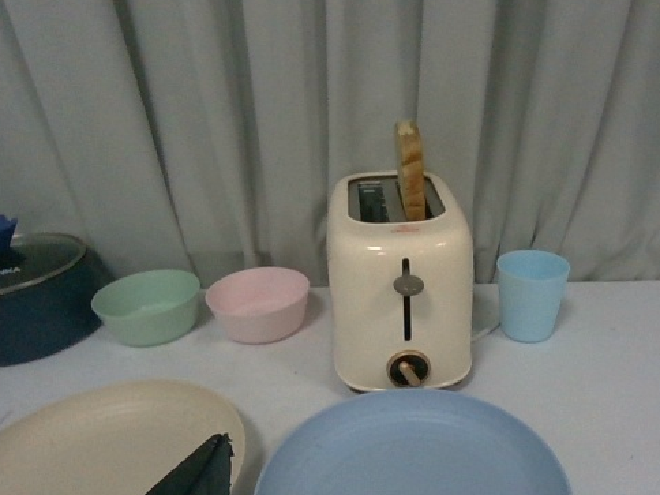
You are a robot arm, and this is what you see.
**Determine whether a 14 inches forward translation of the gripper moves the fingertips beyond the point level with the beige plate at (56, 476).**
Yes.

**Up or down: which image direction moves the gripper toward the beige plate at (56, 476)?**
down

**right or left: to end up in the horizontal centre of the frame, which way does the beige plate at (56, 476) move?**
right

